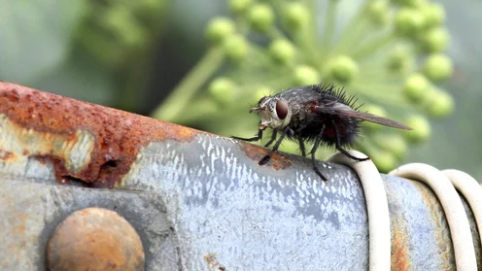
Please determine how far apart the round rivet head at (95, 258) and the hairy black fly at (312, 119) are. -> ~45 mm
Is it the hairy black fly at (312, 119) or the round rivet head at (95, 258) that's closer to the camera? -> the round rivet head
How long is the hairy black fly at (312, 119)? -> ~20 mm
